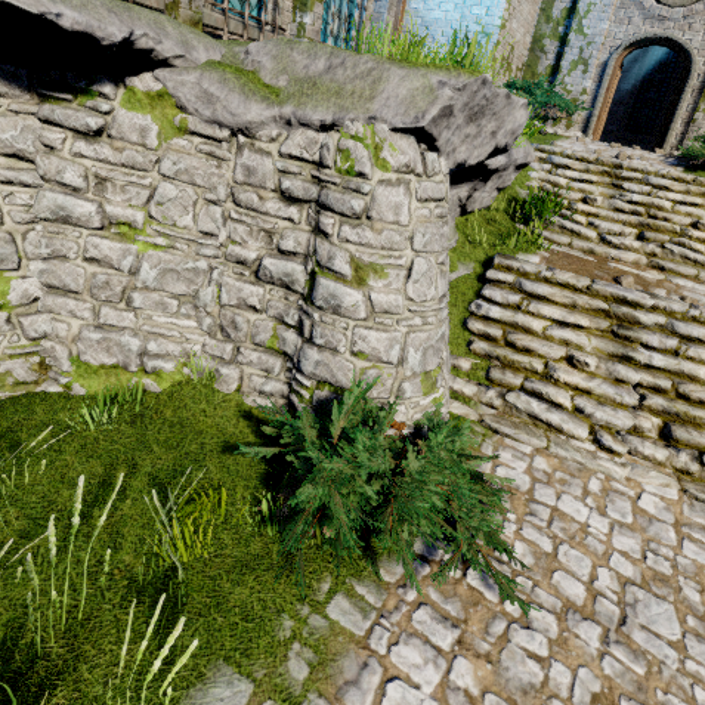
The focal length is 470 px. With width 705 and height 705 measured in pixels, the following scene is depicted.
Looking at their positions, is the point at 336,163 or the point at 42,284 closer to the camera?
the point at 336,163

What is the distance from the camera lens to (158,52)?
476cm

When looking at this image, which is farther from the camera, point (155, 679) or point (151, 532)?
point (151, 532)

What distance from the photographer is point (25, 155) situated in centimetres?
512

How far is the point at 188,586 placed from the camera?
160 inches

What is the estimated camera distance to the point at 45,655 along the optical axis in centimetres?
354

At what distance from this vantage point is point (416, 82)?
15.3ft

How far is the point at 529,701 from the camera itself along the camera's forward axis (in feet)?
12.2

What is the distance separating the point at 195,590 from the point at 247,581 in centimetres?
39

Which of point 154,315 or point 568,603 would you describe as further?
point 154,315

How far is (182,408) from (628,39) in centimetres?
1430

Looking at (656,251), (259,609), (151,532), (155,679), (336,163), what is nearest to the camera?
(155,679)

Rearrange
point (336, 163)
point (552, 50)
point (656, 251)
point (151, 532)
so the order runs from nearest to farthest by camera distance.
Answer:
point (151, 532) → point (336, 163) → point (656, 251) → point (552, 50)

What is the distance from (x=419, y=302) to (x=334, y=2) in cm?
847

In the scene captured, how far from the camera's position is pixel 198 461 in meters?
5.21

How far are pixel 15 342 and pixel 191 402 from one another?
77.9 inches

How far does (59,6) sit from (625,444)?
302 inches

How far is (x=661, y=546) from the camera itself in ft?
16.7

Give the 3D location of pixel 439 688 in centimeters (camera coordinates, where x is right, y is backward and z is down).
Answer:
(67, -370, 243)

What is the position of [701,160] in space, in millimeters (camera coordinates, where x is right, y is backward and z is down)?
(8456, -10264, -4655)

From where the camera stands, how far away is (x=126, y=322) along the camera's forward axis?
226 inches

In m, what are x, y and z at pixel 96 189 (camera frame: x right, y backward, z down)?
(-2.78, -5.33, -1.82)

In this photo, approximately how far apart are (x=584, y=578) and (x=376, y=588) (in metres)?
2.13
